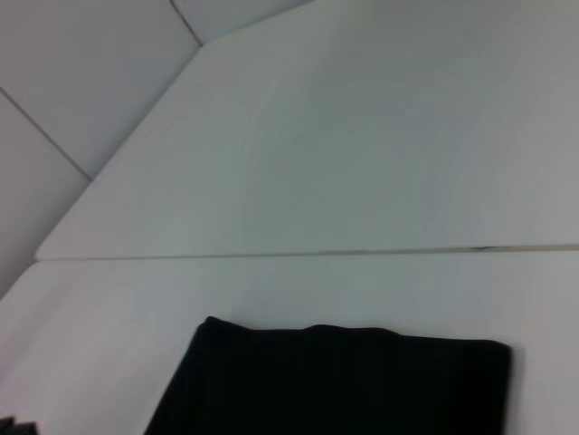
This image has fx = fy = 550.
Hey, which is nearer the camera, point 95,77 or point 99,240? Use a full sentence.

Out of point 95,77 and point 99,240, closest to the camera is point 99,240.

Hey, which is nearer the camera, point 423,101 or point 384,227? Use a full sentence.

Out of point 423,101 and point 384,227, closest to the camera is point 384,227.

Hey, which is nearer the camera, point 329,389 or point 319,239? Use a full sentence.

Out of point 329,389 and point 319,239, closest to the camera is point 329,389.

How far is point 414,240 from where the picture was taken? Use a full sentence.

The camera sees point 414,240 at a depth of 18.0 inches.

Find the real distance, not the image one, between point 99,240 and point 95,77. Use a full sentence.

The actual distance between point 99,240 and point 95,77 is close to 14.1 inches.

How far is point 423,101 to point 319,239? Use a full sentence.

As the crow flies, point 423,101 to point 319,239 is 8.0 inches.

